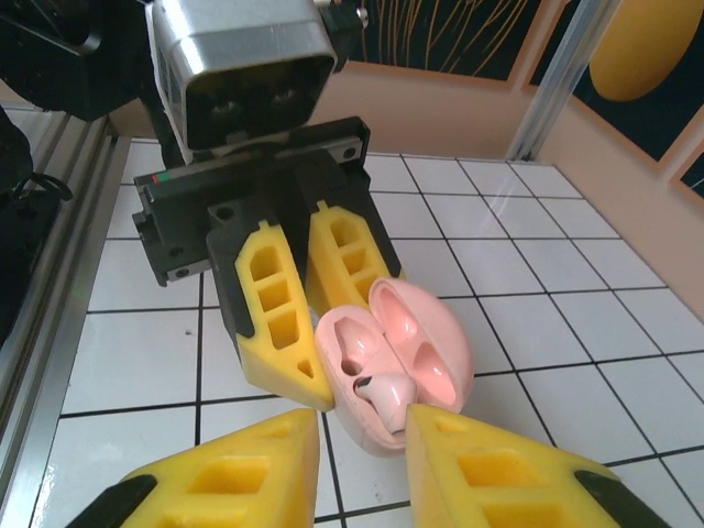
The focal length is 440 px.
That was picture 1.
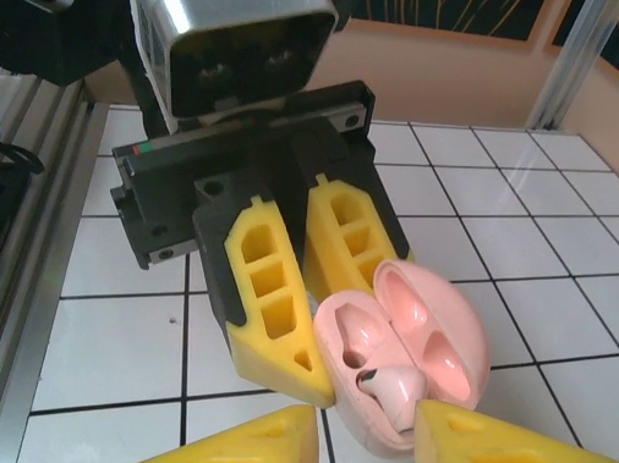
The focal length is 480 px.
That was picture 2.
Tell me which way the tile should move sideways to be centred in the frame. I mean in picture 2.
right

